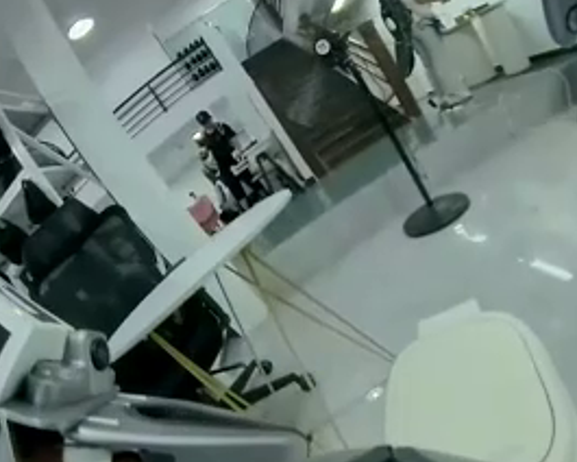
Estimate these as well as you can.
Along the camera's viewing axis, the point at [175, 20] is 6847 mm out.
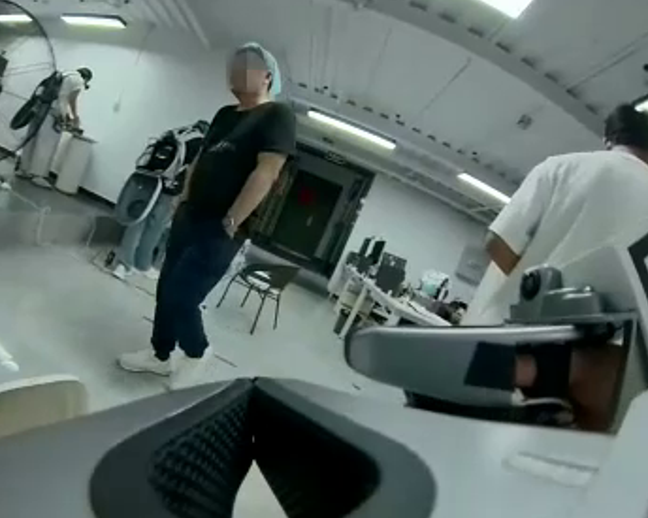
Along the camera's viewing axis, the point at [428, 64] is 2365 mm out.
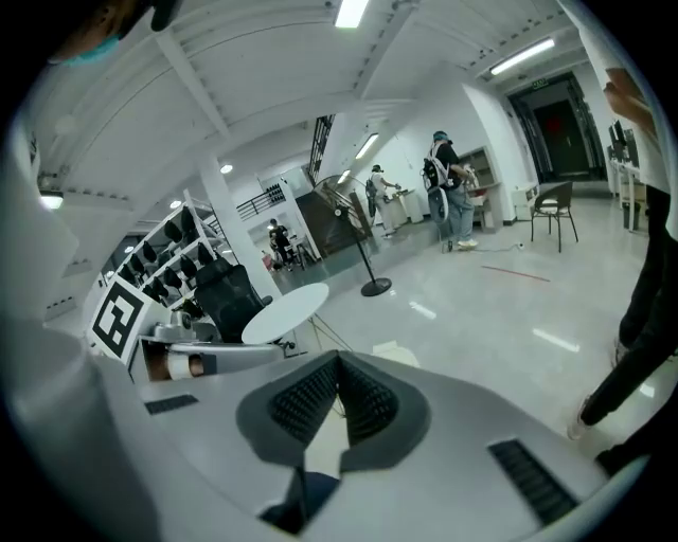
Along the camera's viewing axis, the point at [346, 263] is 2635 mm out.
